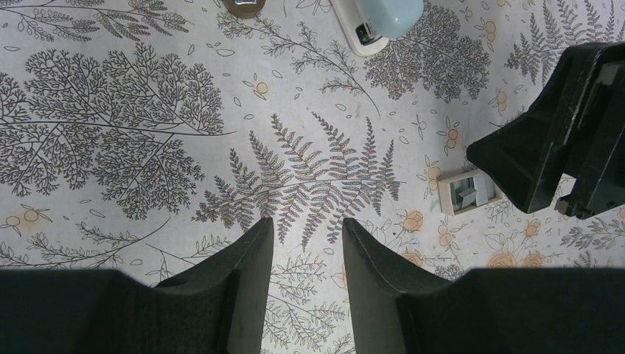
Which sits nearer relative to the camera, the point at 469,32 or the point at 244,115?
the point at 244,115

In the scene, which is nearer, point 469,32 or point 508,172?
point 508,172

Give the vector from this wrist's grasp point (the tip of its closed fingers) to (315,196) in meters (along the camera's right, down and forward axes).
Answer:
(0.003, -0.007, 0.087)

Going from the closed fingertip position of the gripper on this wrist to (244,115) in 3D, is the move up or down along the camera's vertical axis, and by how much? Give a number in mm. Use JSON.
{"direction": "up", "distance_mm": 62}

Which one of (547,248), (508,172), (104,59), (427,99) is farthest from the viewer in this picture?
(547,248)

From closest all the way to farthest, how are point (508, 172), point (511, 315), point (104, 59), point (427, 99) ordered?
1. point (511, 315)
2. point (104, 59)
3. point (508, 172)
4. point (427, 99)

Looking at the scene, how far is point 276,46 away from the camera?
0.704 feet

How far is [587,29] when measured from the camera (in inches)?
11.83

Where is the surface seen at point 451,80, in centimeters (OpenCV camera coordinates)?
(11.4, -8.3, 26.1)

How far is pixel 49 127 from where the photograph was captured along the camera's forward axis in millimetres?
181

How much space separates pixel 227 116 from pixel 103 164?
0.080 metres

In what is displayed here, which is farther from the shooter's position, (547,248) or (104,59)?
(547,248)

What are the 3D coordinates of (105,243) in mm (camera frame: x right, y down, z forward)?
(-131, 39, 197)

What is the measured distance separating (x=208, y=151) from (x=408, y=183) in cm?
15.7

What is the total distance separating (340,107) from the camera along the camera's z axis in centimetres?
23.4

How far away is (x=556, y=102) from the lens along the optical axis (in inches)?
7.05

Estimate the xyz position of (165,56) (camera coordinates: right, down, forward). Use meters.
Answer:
(-0.092, -0.077, 0.195)

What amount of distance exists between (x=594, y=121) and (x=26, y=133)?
314 mm

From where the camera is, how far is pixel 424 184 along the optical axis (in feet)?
0.867

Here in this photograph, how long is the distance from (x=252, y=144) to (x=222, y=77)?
0.155 feet

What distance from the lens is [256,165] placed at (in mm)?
220

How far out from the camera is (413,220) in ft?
0.870

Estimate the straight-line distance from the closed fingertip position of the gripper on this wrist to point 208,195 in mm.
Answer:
94

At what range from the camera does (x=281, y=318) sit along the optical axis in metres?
0.239

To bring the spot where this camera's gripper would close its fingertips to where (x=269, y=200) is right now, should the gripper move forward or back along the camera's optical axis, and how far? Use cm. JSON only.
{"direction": "forward", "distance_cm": 7.6}

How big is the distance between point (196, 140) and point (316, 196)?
9.2 cm
